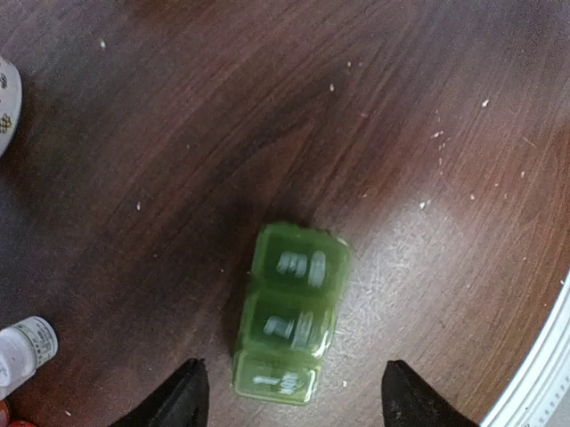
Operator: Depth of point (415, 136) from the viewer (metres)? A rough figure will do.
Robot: 0.17 metres.
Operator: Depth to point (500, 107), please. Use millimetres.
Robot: 187 millimetres.
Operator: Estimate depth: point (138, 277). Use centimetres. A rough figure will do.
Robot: 15 centimetres.
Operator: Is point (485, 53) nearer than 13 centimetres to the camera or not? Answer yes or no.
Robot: No.
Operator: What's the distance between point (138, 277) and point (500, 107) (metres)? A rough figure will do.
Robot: 0.28 metres.
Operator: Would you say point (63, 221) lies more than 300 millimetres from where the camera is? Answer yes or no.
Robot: No.
